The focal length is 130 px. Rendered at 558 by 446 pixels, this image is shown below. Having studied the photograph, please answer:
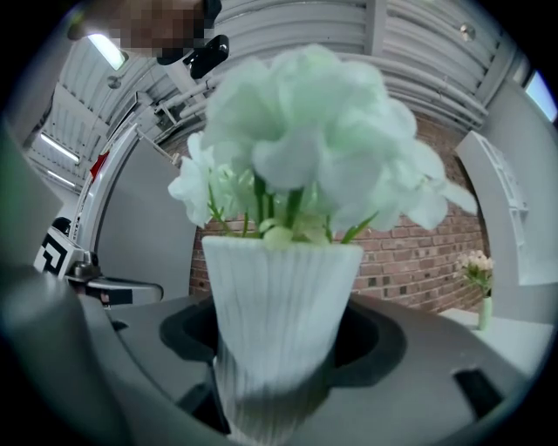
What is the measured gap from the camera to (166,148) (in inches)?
50.95

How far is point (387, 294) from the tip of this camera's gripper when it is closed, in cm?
70.2

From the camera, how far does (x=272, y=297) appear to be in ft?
0.156

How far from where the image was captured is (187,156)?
1.068 meters

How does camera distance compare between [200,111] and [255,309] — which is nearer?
[255,309]

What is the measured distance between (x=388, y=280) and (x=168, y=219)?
1.091 m

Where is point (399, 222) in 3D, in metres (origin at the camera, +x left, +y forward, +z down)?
(-0.637, 0.556, -0.005)

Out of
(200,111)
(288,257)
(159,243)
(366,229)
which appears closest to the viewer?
(288,257)

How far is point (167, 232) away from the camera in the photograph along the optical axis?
0.513 meters

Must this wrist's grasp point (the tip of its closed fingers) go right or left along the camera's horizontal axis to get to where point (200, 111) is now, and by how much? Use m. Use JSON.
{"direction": "left", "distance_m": 0.809}

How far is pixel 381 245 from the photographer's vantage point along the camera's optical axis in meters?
0.553

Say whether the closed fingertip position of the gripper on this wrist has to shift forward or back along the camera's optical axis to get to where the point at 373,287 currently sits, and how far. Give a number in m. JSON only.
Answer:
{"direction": "forward", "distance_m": 0.400}

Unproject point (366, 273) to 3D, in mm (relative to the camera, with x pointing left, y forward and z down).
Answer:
(-409, 533, 234)

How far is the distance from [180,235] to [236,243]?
0.735 metres

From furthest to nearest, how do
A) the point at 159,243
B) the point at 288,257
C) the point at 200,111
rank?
the point at 200,111
the point at 159,243
the point at 288,257

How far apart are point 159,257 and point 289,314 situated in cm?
69.3

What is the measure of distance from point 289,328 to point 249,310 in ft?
0.065

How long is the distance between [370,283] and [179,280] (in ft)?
3.121

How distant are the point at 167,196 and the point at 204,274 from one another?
18.76 inches

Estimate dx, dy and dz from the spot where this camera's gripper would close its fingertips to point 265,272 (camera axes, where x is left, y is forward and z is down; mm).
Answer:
(-2, -61, -35)

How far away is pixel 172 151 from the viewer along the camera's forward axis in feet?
3.973

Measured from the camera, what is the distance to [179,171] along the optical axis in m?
0.559

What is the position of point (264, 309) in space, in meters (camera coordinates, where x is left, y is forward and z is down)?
(0.006, 0.048, 0.036)

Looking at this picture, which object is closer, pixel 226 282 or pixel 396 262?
pixel 226 282

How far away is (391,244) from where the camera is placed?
541 mm

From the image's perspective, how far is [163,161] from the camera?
0.461 m

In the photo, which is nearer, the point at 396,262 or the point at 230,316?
the point at 230,316
